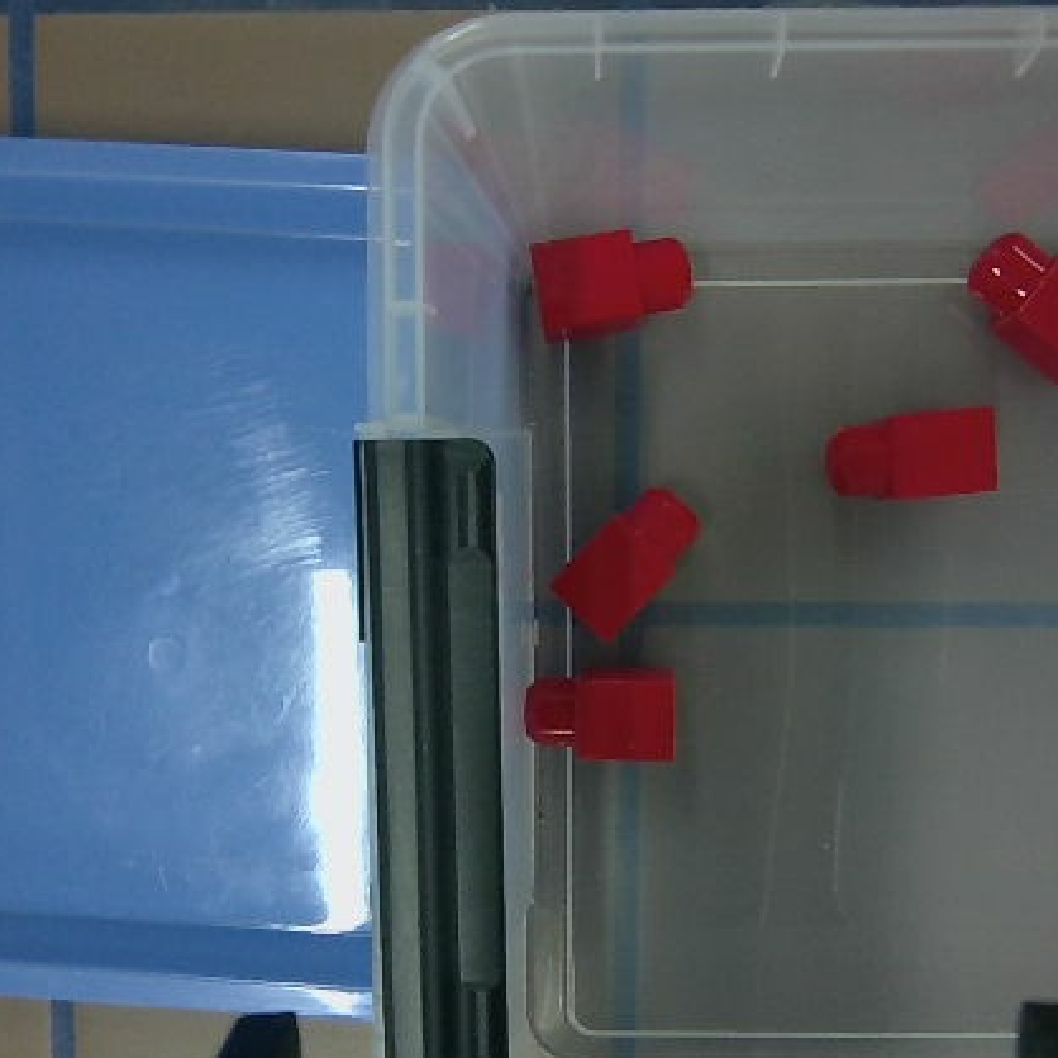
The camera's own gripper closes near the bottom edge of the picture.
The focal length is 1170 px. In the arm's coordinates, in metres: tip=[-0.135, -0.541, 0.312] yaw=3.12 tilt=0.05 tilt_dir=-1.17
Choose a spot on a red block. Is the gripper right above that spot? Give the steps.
Red block: at (618, 570)
Going straight down, the gripper lands at: (615, 715)
Error right in the image ≈ 0.003 m
Error up in the image ≈ 0.053 m
Image right, in the arm's axes = (cos(yaw), sin(yaw)) = (cos(3.12), sin(3.12)) = (-1.000, 0.022)
Image up, in the arm's axes = (-sin(yaw), cos(yaw)) = (-0.022, -1.000)
Move = error right × image right + error up × image up = 0.003 × (-1.000, 0.022) + 0.053 × (-0.022, -1.000) = (-0.004, -0.053) m
Goal = tip + move = (-0.135, -0.541) + (-0.004, -0.053) = (-0.139, -0.594) m
Length of the move = √((-0.004)² + (-0.053)²) = 0.053 m
Lined up (within 0.02 m)? 0.053 ≥ 0.02, so no
